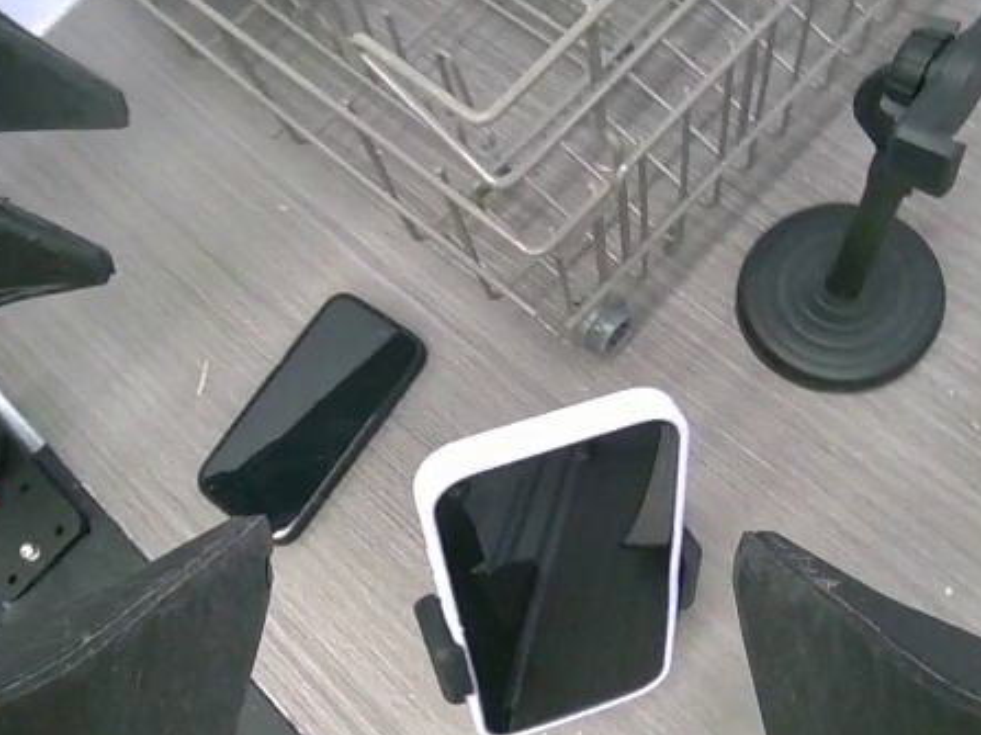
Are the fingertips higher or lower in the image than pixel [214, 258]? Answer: Lower.
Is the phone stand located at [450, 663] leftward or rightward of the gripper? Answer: Left.
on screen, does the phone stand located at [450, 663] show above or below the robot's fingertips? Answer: Below.
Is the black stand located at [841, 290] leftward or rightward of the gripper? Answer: Right.
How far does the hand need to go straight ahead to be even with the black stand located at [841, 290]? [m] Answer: 0.277m.
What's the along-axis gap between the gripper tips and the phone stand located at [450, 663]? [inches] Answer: 1.4in.
